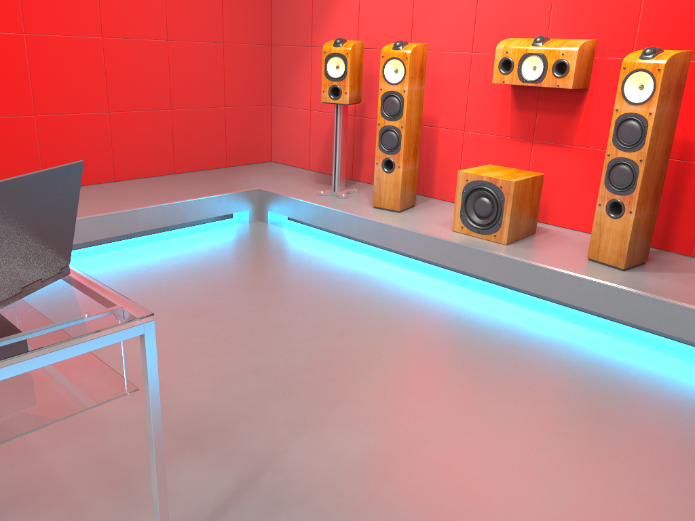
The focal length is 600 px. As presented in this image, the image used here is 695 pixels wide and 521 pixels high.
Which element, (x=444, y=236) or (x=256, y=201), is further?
(x=256, y=201)

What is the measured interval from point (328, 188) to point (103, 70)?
1769 mm

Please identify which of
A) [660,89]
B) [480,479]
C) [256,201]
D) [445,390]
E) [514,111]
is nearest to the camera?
[480,479]

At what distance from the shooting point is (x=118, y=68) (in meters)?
4.24

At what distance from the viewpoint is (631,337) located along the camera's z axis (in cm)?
285

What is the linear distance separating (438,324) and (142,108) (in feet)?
9.43

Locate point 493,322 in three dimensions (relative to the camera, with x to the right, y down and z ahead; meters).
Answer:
(0.71, 0.30, 2.95)

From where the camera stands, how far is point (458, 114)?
13.3ft

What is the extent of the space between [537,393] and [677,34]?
6.76 ft

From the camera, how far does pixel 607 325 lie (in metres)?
2.97

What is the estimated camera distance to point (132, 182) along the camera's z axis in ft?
14.6

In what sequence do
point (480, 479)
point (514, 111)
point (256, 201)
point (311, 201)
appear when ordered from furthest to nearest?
point (256, 201), point (311, 201), point (514, 111), point (480, 479)

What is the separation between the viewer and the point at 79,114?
13.5ft

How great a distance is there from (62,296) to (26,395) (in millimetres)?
234

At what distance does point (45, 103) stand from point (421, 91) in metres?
2.46

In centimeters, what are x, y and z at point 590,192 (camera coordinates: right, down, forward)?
(144, -40, 355)

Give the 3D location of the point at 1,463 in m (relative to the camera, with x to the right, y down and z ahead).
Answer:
(-1.05, 0.62, 1.83)

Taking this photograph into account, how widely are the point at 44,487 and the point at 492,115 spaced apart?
3225 mm

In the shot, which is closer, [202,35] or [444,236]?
[444,236]

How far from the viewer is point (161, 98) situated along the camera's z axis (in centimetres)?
454

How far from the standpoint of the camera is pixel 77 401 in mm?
1315

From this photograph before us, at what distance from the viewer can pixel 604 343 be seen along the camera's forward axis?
2.78m

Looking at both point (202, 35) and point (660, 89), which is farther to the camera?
point (202, 35)
